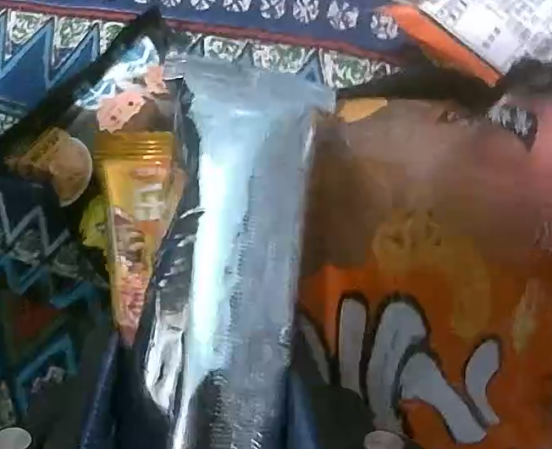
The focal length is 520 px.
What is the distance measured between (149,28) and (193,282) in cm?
11.9

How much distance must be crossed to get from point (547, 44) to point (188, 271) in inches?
4.37

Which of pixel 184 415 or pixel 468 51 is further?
pixel 468 51

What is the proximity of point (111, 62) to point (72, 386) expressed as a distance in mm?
126

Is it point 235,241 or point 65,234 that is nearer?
point 235,241

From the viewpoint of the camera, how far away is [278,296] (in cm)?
10.8

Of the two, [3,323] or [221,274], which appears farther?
[3,323]

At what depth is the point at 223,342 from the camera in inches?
4.04

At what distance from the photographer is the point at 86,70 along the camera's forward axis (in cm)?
17.4

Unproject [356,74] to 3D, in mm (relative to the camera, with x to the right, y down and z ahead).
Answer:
(31, -56, 190)

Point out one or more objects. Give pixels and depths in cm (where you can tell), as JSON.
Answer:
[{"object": "silver-blue snack bag", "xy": [229, 277], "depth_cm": 10.9}, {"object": "big orange chip bag", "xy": [454, 259]}]

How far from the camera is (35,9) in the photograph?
20.5 centimetres

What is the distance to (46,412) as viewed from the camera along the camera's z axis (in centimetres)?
8.0

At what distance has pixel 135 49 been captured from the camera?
179 millimetres

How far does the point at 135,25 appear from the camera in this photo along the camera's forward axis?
0.185m

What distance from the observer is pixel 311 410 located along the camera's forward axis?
91 mm

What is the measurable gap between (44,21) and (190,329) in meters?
0.172

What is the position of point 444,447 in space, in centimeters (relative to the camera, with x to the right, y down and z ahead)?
(3.8, 4.8, 10.3)
